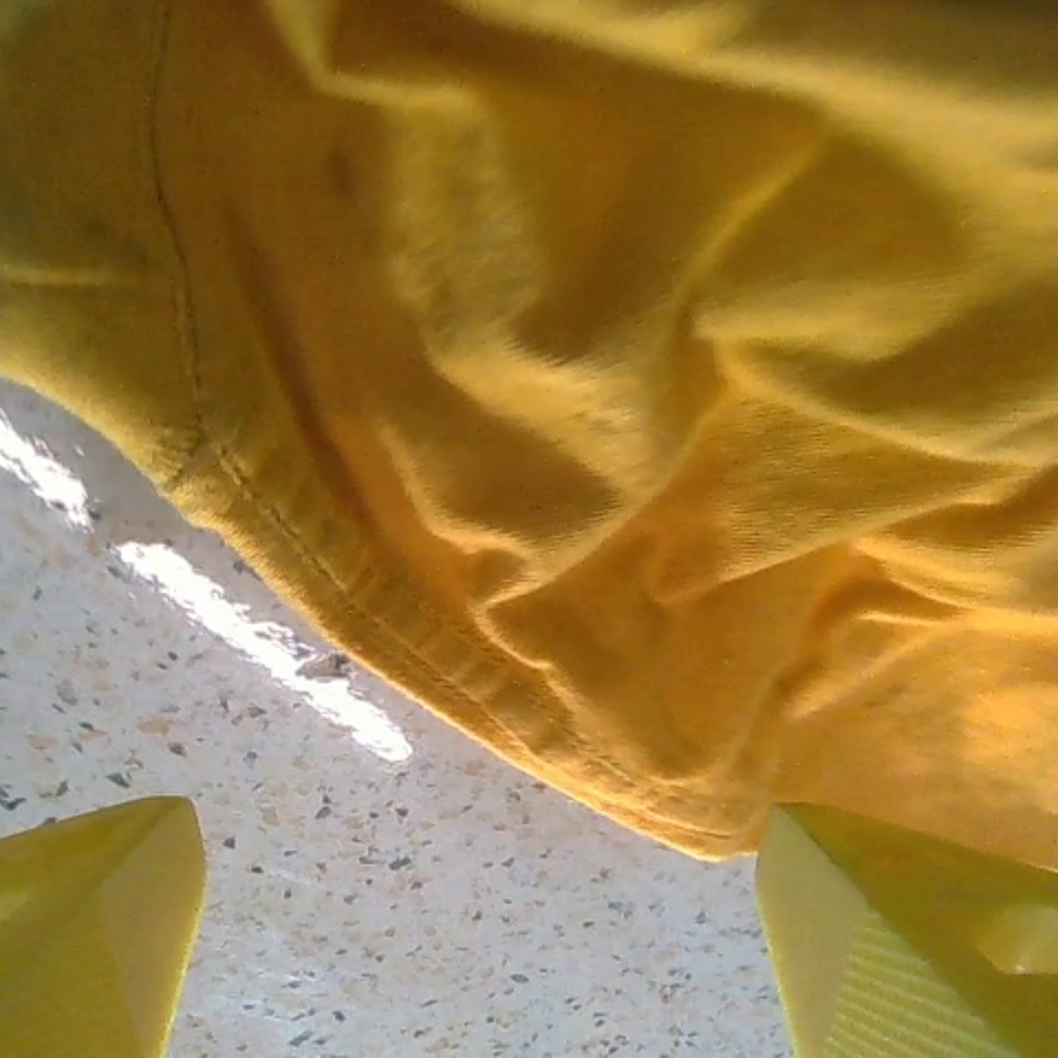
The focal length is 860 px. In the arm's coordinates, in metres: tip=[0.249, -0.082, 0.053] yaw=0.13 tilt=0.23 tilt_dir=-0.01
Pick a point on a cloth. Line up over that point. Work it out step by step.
Cloth: at (671, 373)
Where the gripper would land: (424, 652)
Offset right in the picture ≈ 0.029 m
Offset up in the picture ≈ 0.042 m
Picture right, in the arm's axes = (cos(yaw), sin(yaw)) = (cos(0.13), sin(0.13)) = (0.992, 0.130)
Picture up, in the arm's axes = (-sin(yaw), cos(yaw)) = (-0.130, 0.992)
Move = offset right × picture right + offset up × picture up = 0.029 × (0.992, 0.130) + 0.042 × (-0.130, 0.992) = (0.023, 0.045) m
New position = tip + move = (0.249, -0.082) + (0.023, 0.045) = (0.272, -0.037) m
Distance to move = √(0.023² + 0.045²) = 0.051 m
Lined up before the move (within 0.02 m)? 0.051 ≥ 0.02, so no
